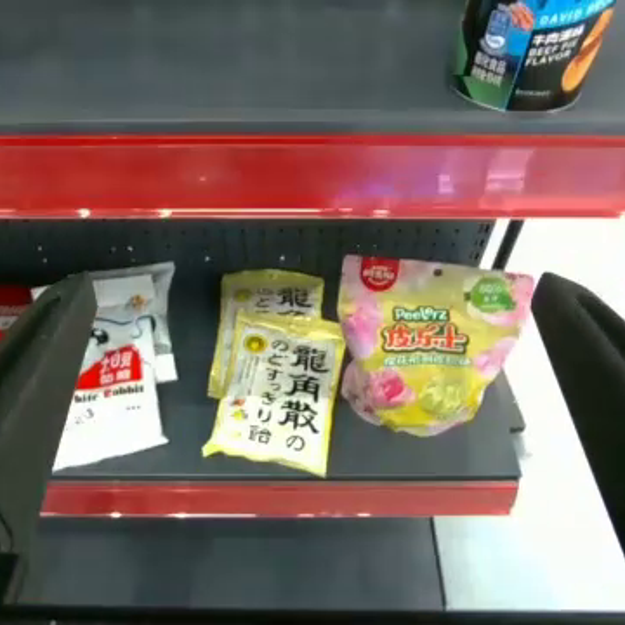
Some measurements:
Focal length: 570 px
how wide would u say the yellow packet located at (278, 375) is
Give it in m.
0.117 m
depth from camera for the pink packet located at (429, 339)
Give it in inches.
21.5 in
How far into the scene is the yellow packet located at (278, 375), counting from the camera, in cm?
63.8 cm
